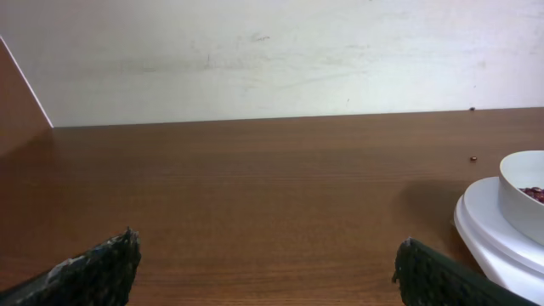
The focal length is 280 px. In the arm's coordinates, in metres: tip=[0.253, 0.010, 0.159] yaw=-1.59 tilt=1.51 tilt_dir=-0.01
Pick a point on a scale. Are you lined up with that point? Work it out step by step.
Scale: at (501, 234)
Going straight down, the gripper lands: below the image
Gap right in the image ≈ 0.208 m
Gap up in the image ≈ 0.121 m
Image right, in the arm's axes = (cos(yaw), sin(yaw)) = (cos(-1.59), sin(-1.59)) = (-0.019, -1.000)
Image up, in the arm's axes = (-sin(yaw), cos(yaw)) = (1.000, -0.019)
Move = gap right × image right + gap up × image up = 0.208 × (-0.019, -1.000) + 0.121 × (1.000, -0.019) = (0.117, -0.210) m
New position = tip + move = (0.253, 0.010) + (0.117, -0.210) = (0.370, -0.200) m
Distance to move = √(0.117² + (-0.210)²) = 0.240 m
Lined up (within 0.02 m)? 0.240 ≥ 0.02, so no
